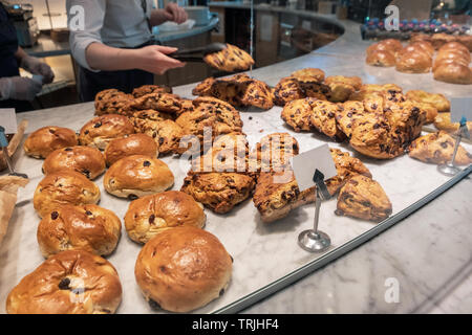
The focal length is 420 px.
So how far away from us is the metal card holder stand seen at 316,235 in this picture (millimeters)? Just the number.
454
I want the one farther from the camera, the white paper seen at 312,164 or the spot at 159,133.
spot at 159,133
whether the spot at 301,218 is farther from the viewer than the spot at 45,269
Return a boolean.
True
